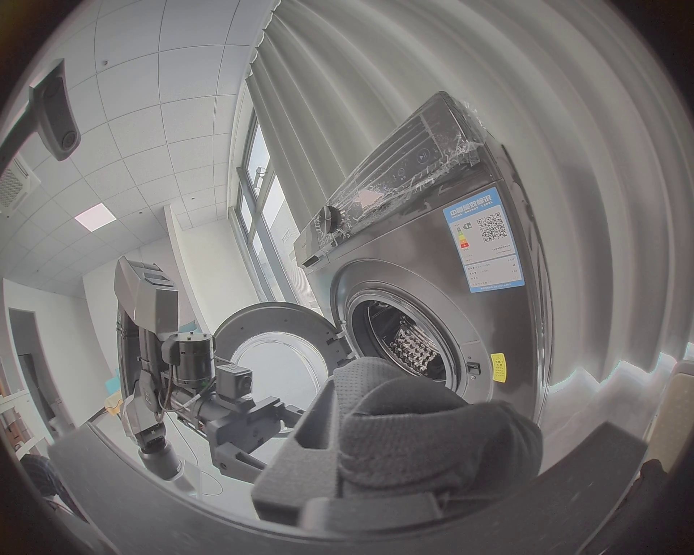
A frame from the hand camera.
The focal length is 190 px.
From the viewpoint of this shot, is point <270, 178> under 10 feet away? yes
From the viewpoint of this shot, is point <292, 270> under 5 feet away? no
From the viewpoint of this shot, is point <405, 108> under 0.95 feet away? no
